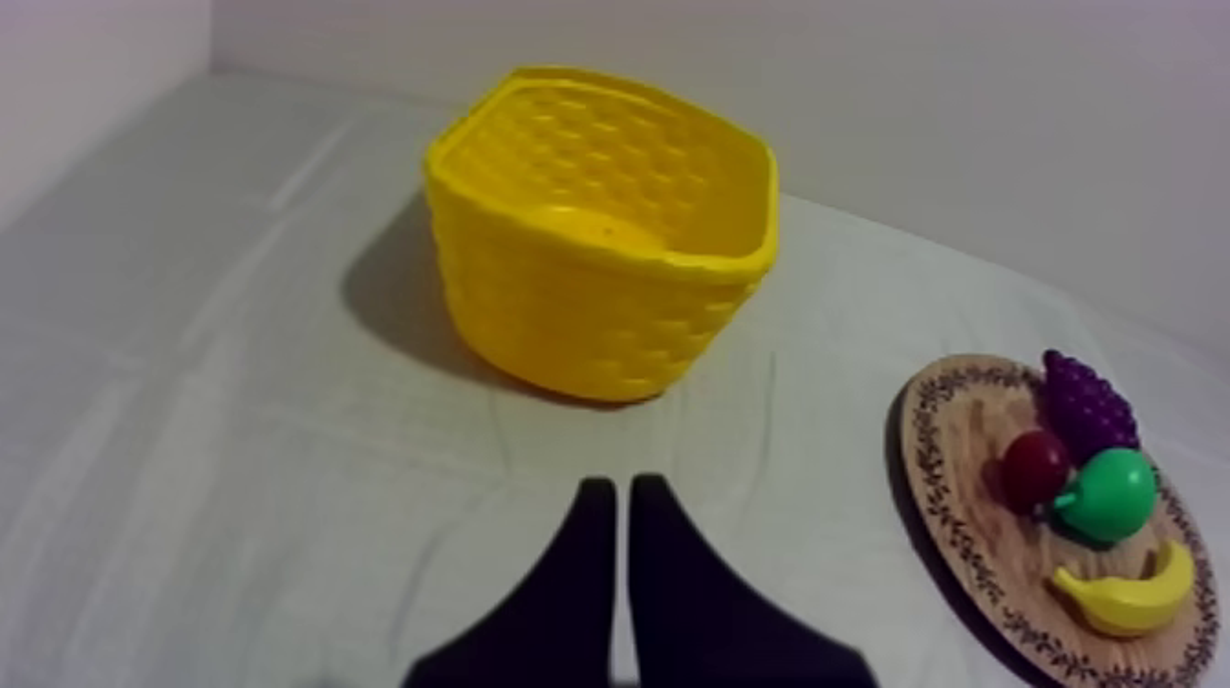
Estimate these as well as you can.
The yellow basket is approximately 17.6 cm in width.
The distance from the yellow basket located at [604, 187] to the board located at [967, 399] is 32.8 cm.
From where the picture was taken, the yellow basket is about 54.6 cm away.
The camera's distance to the board comes out to 49.5 cm.
